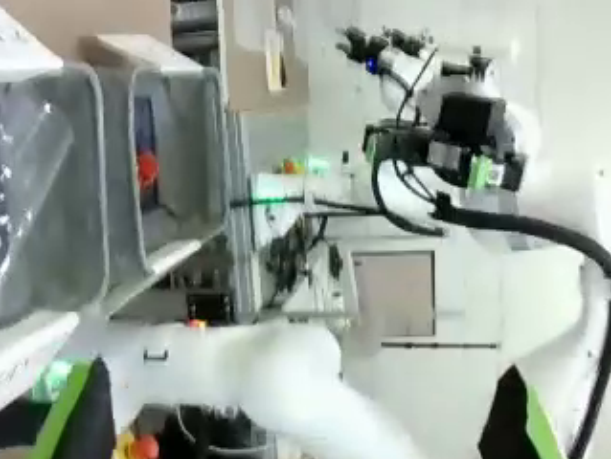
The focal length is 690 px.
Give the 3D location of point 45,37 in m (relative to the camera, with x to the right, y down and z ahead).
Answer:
(-0.275, -0.205, 0.683)

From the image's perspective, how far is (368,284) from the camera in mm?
2921

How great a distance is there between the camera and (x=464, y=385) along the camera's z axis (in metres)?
3.64

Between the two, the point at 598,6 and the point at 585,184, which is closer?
the point at 585,184

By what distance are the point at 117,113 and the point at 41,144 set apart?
0.09 m

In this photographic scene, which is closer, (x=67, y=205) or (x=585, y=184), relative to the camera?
(x=67, y=205)

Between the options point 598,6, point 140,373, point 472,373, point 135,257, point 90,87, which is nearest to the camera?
point 90,87

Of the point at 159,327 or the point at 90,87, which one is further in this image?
the point at 159,327

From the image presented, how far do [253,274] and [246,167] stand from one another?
12.55 inches

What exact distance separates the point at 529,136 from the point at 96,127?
45.6 centimetres

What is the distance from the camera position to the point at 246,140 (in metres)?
2.01

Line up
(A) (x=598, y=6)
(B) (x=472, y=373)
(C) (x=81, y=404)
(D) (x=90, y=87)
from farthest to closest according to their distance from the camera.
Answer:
(B) (x=472, y=373)
(A) (x=598, y=6)
(D) (x=90, y=87)
(C) (x=81, y=404)

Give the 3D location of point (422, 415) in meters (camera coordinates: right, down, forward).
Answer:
(0.658, 1.036, 3.742)

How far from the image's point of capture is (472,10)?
10.938 feet

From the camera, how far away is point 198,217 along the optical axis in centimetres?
96.8

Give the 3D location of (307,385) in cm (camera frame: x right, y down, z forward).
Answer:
(0.4, 19.4, 85.1)

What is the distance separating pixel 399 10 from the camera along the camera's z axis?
341.5cm

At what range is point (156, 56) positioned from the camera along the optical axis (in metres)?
0.78

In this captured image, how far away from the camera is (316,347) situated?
2.963 feet

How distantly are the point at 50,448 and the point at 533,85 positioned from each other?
138.95 inches

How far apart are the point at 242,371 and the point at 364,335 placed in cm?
195.3

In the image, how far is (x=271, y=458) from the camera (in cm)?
208.1

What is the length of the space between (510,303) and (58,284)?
10.549 feet
